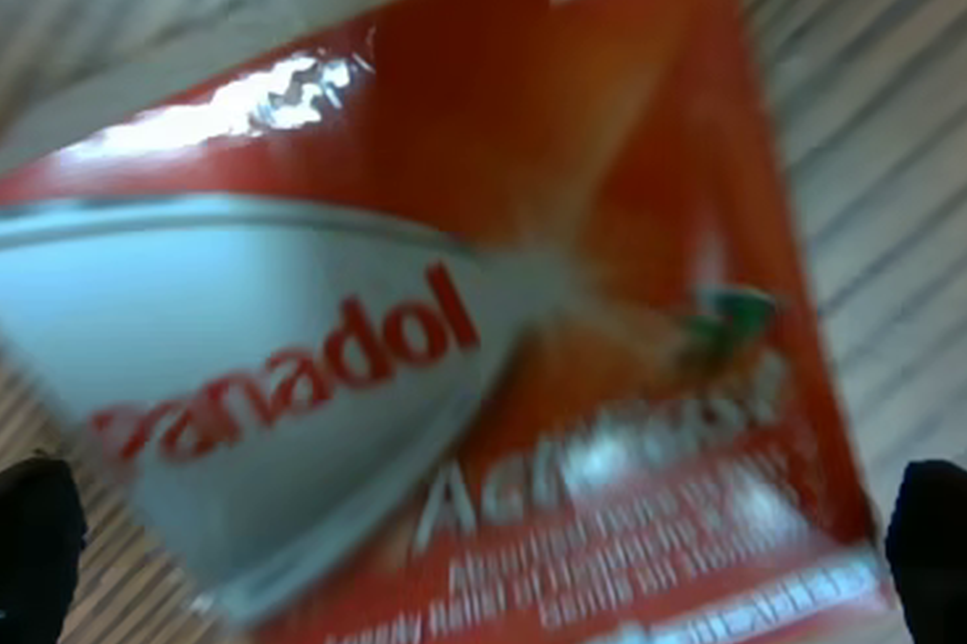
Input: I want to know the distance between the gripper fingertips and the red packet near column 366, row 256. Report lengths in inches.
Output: 1.5
